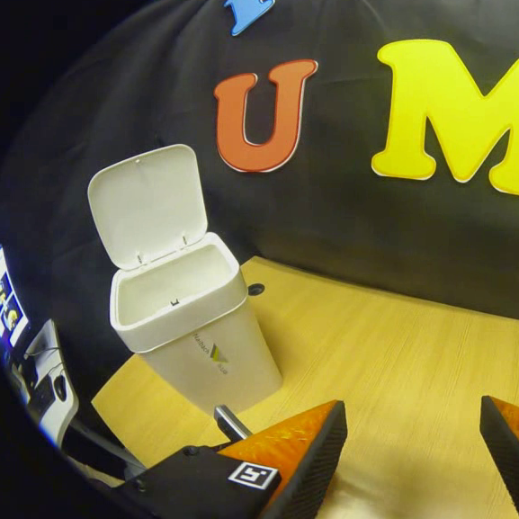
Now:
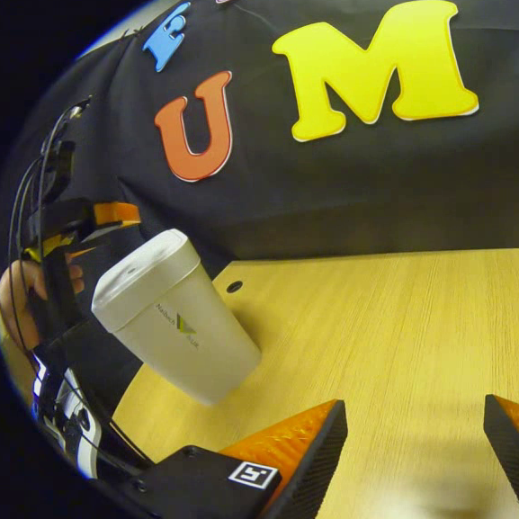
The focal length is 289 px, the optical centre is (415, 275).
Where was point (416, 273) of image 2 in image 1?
[448, 329]
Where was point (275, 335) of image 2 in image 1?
[298, 362]
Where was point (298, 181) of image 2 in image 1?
[360, 210]
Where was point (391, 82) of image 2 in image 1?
[499, 144]
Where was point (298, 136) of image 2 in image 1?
[376, 167]
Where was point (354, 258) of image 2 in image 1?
[389, 295]
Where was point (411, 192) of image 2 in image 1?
[472, 255]
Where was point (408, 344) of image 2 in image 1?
[431, 404]
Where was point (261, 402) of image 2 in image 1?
hidden
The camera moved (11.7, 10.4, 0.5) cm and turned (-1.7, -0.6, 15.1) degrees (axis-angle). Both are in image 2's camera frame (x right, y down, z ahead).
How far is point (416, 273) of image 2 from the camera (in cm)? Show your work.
Match in image 1: (448, 329)
Lens distortion: too large to triangulate
Estimated depth ≈ 67.8 cm
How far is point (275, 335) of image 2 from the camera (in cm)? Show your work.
Match in image 1: (298, 362)
Lens distortion: too large to triangulate
Estimated depth ≈ 55.6 cm
